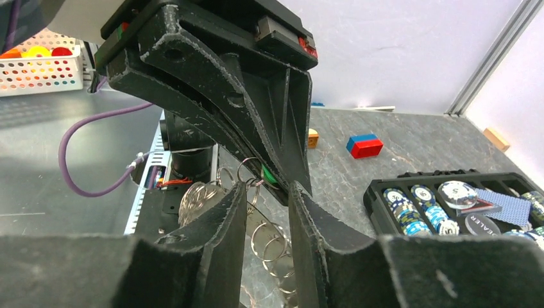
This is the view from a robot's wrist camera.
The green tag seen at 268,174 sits 15.5 centimeters from the camera.
